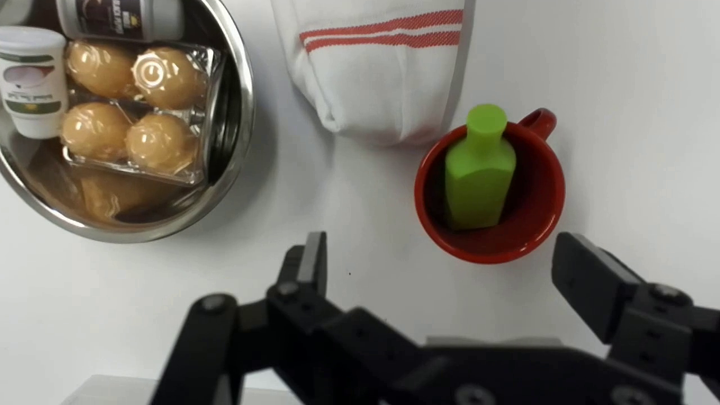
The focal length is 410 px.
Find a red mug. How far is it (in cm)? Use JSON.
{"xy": [531, 221], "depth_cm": 27.3}
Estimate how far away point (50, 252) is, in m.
0.382
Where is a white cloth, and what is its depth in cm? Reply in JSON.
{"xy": [377, 90], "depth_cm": 28.2}
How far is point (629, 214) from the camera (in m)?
0.330
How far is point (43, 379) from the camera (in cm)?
40.5
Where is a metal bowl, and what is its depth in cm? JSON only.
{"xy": [247, 120], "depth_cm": 28.3}
